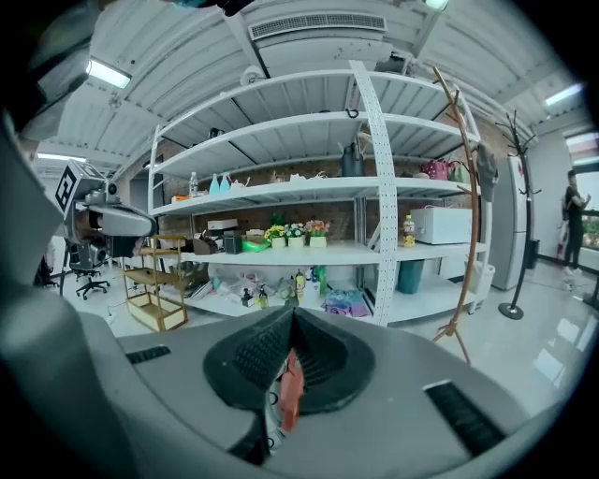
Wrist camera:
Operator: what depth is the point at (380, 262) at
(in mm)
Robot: The point at (380, 262) sits about 725 millimeters away.
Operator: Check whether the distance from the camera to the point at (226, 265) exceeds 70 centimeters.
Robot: yes
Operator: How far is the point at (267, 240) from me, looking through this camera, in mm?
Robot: It's about 1149 millimeters away.
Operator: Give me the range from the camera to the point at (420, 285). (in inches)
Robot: 40 inches or so.
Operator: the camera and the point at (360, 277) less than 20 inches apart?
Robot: no
